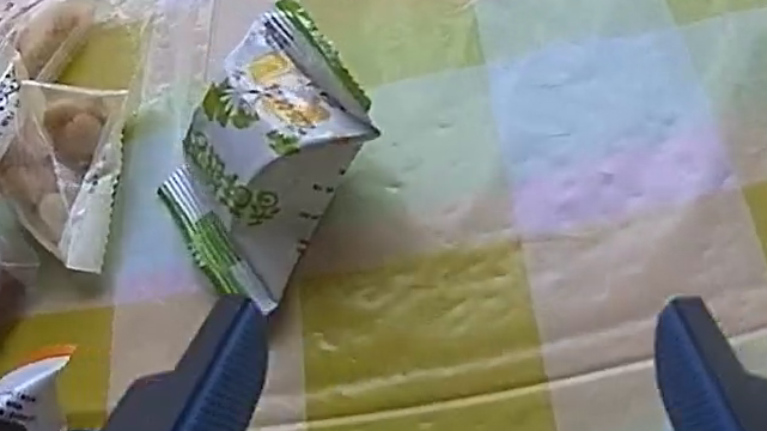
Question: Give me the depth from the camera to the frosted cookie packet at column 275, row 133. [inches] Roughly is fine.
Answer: around 7 in

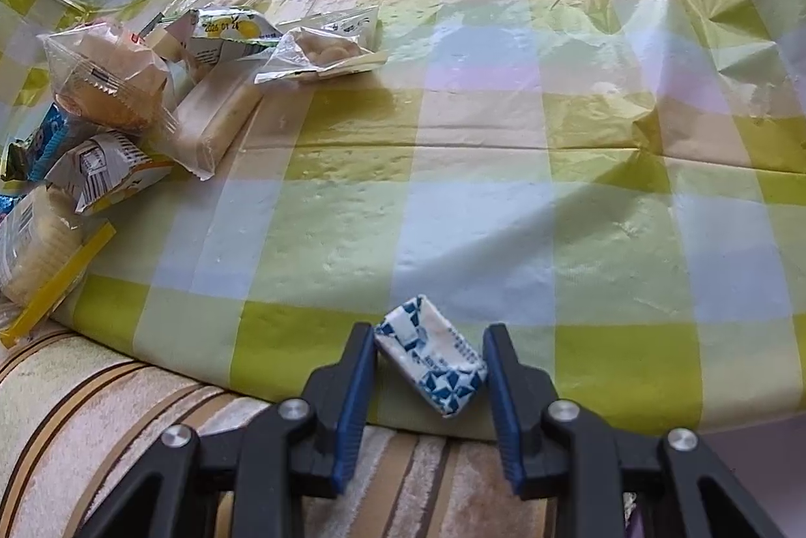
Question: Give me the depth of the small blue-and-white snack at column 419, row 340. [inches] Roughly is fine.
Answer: around 5 in

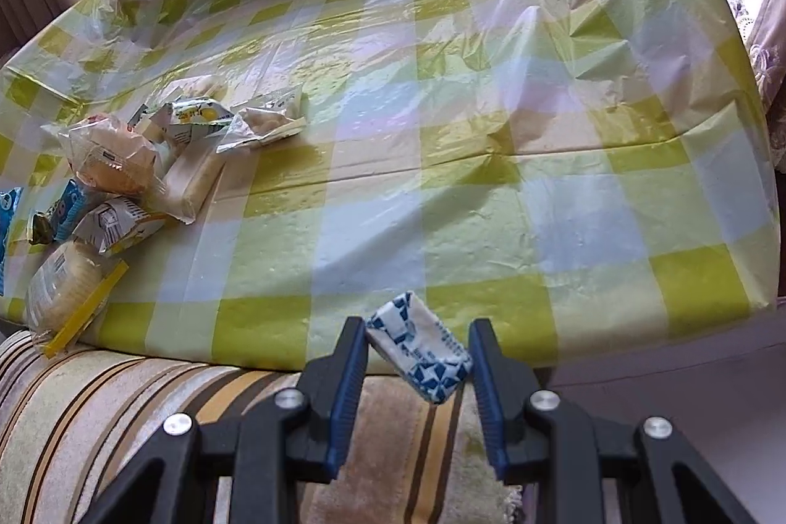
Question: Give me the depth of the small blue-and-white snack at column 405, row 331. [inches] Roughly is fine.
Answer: around 4 in

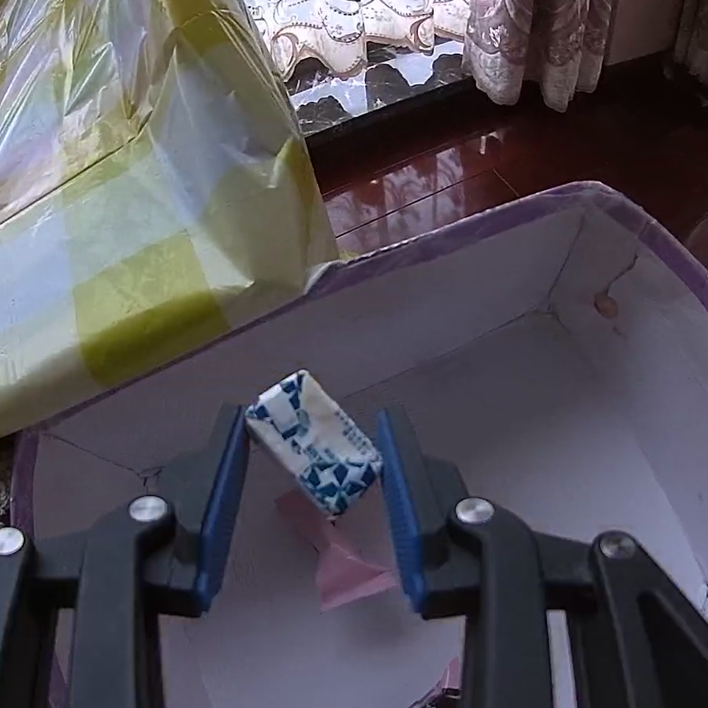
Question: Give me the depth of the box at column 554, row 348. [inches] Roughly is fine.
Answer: around 11 in

